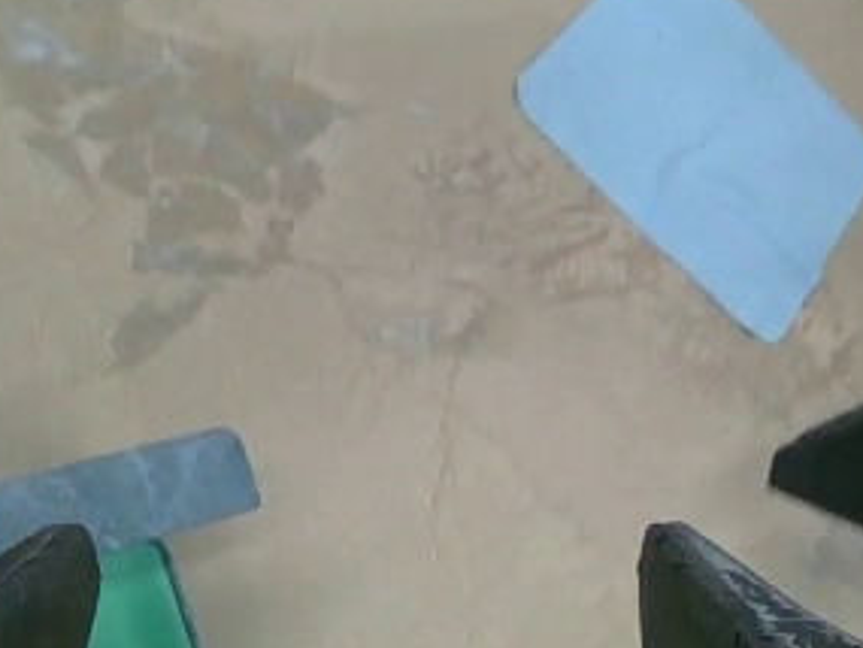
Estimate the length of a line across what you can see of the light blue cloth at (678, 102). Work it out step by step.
Real span: about 13.5 cm
Endpoints: (585, 9), (829, 253)
Span in pixels = sqrt((829 - 585)^2 + (253 - 9)^2) = 345 px
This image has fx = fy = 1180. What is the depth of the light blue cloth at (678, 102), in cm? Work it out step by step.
Depth = focal length * real span / span in pixels = 1180 * 13.5 / 345 = 46.2 cm
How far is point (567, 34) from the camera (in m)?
0.438
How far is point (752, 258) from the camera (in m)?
0.441
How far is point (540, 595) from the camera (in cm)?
34.6
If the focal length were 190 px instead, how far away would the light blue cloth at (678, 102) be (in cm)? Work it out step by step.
Depth = focal length * real span / span in pixels = 190 * 13.5 / 345 = 7.4 cm
